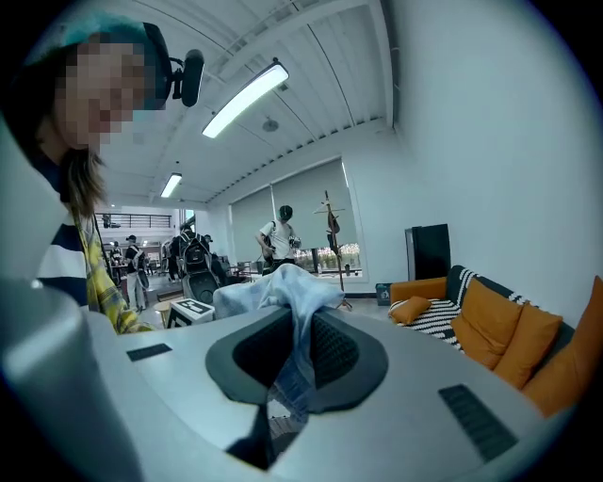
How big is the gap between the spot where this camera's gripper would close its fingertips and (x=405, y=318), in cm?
110.5

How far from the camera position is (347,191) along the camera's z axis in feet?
7.739

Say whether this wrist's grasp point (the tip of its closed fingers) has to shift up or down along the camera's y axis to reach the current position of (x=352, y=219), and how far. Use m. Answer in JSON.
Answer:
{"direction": "up", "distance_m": 0.330}

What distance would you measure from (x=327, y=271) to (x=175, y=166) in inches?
143.33

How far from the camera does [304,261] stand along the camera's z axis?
9.561 ft

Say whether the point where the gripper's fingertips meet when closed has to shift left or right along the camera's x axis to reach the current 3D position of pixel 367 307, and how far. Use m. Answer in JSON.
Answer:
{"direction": "right", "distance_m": 0.970}

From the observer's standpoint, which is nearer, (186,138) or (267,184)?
(186,138)

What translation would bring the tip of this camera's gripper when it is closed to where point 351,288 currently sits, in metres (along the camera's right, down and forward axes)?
(0.859, 0.834, 2.136)

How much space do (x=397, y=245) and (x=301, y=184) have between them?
6.872 feet

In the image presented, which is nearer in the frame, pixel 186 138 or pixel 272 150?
pixel 186 138

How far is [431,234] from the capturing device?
115.6 centimetres

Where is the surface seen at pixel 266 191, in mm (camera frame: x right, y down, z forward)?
(-848, -1075, 3291)

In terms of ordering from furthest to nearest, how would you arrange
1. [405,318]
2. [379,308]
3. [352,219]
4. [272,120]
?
[352,219] > [379,308] > [272,120] > [405,318]

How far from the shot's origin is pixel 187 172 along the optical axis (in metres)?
2.401

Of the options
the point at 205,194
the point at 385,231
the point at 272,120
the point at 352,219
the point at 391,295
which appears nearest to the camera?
the point at 391,295

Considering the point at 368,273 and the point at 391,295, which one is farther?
the point at 368,273

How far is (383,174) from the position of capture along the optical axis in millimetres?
1928

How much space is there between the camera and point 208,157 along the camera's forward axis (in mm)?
2212

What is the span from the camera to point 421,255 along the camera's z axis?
1.204 metres

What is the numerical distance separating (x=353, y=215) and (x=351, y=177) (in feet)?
2.087

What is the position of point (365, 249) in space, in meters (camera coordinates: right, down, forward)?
(1.006, 0.219, 2.128)

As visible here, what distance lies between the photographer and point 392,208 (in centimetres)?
189.5

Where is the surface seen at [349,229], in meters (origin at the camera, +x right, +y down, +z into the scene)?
(0.820, -0.118, 2.370)

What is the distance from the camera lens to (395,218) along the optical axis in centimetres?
188.0

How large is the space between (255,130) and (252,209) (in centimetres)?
197.1

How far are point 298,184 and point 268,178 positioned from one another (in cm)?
76.0

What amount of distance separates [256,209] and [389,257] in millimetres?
3040
